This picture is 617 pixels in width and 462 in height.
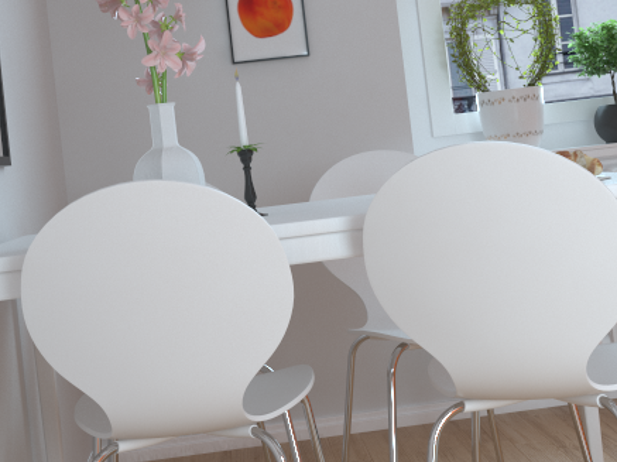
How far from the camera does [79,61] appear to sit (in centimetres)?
389

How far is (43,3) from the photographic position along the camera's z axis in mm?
3797

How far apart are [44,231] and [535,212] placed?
2.49 ft

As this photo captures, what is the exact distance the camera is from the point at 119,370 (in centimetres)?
204

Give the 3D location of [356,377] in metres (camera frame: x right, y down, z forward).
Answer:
(0.15, 0.46, 4.00)

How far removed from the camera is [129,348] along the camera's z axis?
2.03m

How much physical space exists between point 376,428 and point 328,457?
312 mm

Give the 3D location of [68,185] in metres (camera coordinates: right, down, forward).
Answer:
(-0.75, -0.14, 3.91)

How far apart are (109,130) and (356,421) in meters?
1.19

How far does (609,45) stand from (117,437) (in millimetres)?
2427

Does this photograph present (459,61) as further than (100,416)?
Yes

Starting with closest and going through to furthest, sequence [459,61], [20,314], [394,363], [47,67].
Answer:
[394,363] < [20,314] < [47,67] < [459,61]

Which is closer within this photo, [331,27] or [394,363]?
[394,363]

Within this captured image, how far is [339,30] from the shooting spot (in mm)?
3938

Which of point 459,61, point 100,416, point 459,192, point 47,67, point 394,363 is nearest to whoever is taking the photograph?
point 459,192

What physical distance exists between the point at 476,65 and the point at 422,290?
2.24 m

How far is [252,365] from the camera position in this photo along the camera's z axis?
6.73 ft

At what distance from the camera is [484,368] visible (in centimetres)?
205

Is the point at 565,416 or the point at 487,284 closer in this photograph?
the point at 487,284

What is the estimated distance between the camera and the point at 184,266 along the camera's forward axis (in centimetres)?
197

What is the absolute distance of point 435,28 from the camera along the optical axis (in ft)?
13.5

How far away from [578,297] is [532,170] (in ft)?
0.72

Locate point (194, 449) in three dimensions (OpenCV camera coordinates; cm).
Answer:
(-35, 67, 396)
